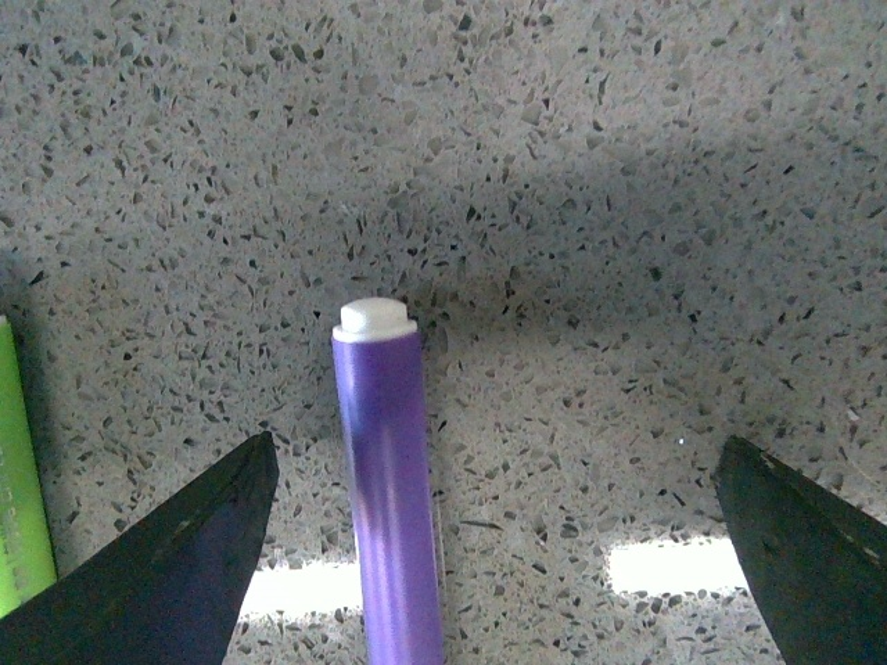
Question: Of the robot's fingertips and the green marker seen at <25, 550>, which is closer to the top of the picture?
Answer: The robot's fingertips are nearer the top of the picture than the green marker seen at <25, 550>.

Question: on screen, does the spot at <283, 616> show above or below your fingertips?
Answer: The spot at <283, 616> appears below the fingertips in the 2D image.

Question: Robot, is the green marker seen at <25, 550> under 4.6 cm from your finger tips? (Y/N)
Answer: N.

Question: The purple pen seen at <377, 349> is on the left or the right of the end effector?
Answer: Easy: left.

